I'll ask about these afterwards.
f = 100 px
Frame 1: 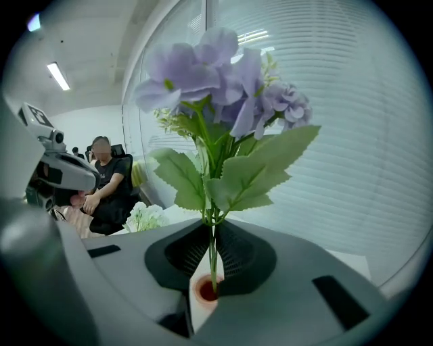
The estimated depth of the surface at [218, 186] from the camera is 81 millimeters.
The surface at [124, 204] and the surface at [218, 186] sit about 1082 millimeters from each other.
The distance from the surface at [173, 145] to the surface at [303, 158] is 617 millimeters.
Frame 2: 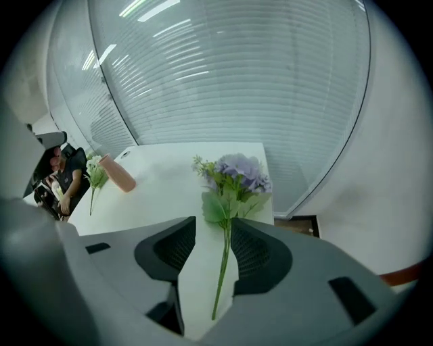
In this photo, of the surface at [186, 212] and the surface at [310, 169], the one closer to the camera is the surface at [186, 212].
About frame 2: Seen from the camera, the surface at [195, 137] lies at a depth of 438 millimeters.
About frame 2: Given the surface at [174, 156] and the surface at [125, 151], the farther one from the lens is the surface at [125, 151].
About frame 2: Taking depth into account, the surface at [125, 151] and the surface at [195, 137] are 494 millimeters apart.
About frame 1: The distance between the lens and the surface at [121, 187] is 822 millimeters.
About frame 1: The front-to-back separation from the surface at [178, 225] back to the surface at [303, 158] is 134 millimeters.
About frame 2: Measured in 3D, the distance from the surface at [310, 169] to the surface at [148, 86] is 809 millimeters.
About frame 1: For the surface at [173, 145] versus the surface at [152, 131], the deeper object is the surface at [152, 131].
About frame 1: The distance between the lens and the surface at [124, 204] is 713 millimeters.
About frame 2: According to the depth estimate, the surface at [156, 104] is 353 millimeters from the camera.
